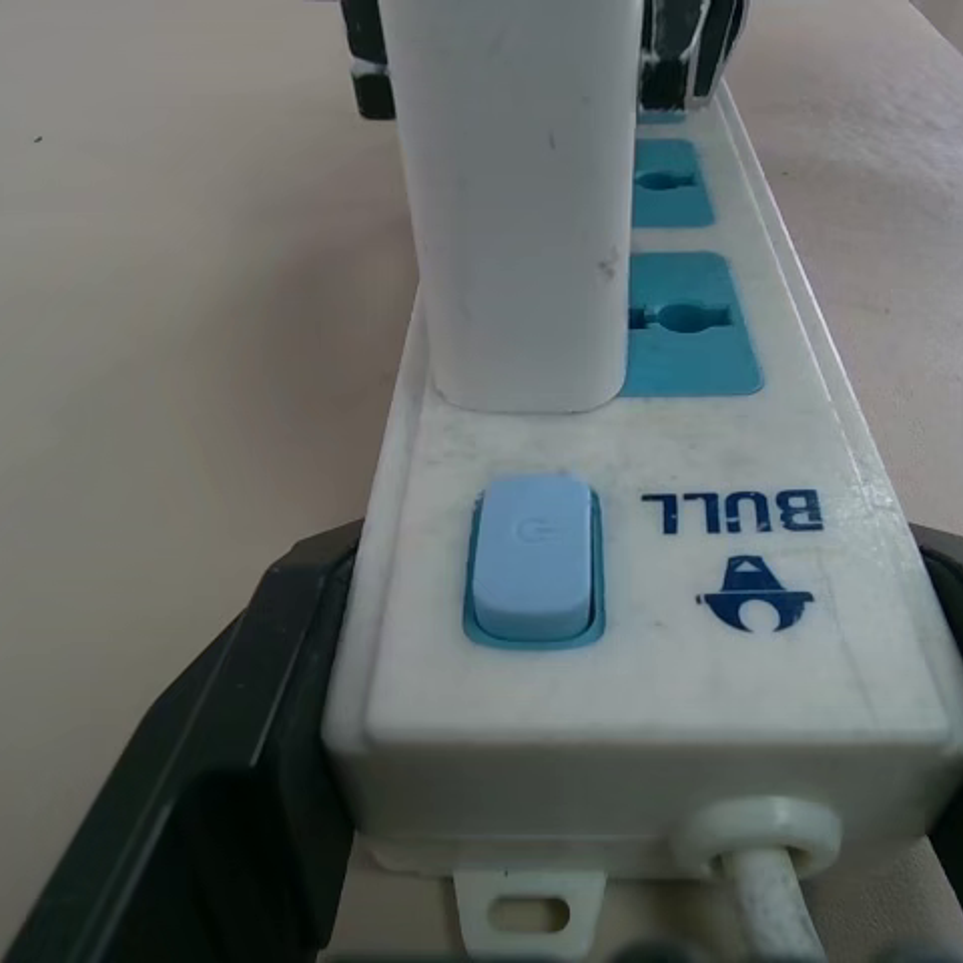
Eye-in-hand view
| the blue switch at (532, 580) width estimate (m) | 0.01 |
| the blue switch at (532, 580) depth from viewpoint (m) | 0.07 |
